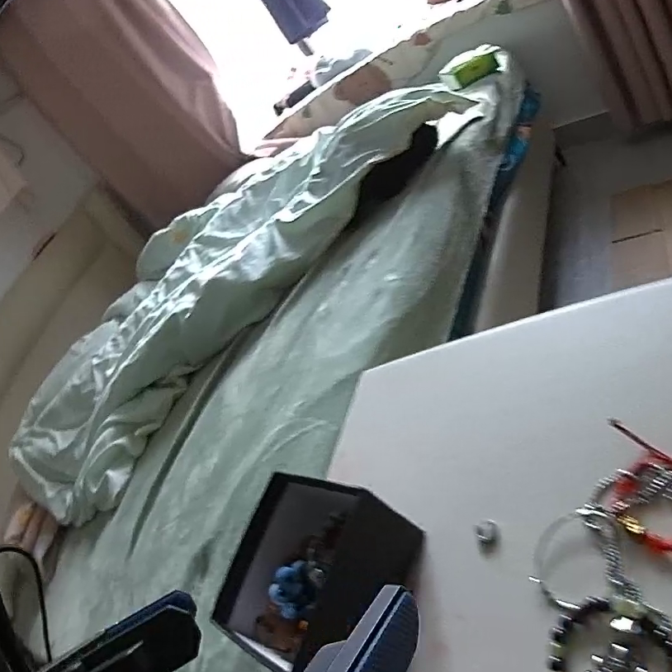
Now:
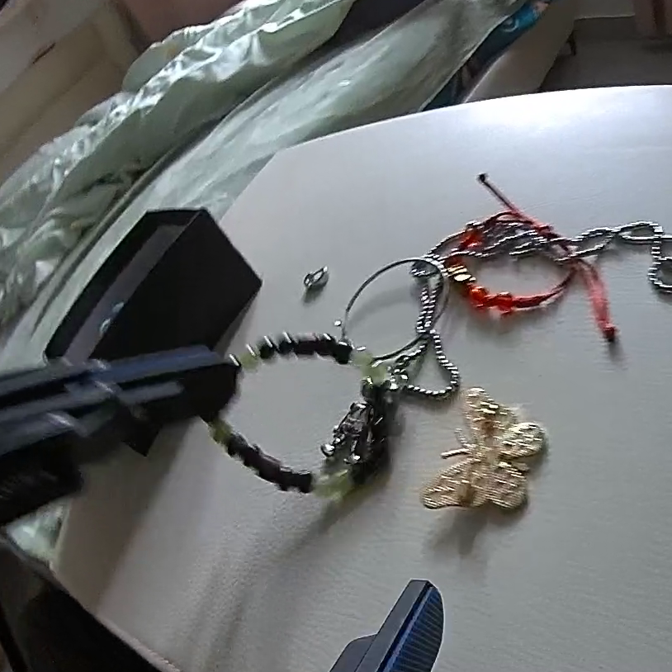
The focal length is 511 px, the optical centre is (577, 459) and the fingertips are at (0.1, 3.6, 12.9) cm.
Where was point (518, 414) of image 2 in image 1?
out of view
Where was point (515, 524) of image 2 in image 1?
out of view
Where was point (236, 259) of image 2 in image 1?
[400, 522]
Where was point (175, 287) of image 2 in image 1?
[358, 564]
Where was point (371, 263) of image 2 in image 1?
[539, 517]
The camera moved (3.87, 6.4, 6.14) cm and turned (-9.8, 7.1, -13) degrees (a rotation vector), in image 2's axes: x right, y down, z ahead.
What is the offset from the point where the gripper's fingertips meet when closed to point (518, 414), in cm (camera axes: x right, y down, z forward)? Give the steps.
In image 1: out of view, so can't triangulate
Depth by eye ≈ 15.7 cm
Right of the camera = (x − centre x) × depth ÷ focal length = (518 − 577) × 15.7 ÷ 511 = -1.8 cm
Down from the camera = (y − centre y) × depth ÷ focal length = (414 − 459) × 15.7 ÷ 511 = -1.4 cm
Offset = (right, down, depth) − fingertips = (-1.8, -1.4, 15.7) − (0.1, 3.6, 12.9) = (-1.9, -5.0, 2.8) cm
Would the fingertips close on that exact spot? no
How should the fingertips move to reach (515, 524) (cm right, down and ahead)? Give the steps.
In image 1: out of view, so can't triangulate
Depth by eye ≈ 14.0 cm
Right of the camera = (x − centre x) × depth ÷ focal length = (515 − 577) × 14.0 ÷ 511 = -1.7 cm
Down from the camera = (y − centre y) × depth ÷ focal length = (524 − 459) × 14.0 ÷ 511 = 1.8 cm
Offset = (right, down, depth) − fingertips = (-1.7, 1.8, 14.0) − (0.1, 3.6, 12.9) = (-1.8, -1.8, 1.1) cm
Would the fingertips close on that exact spot? no
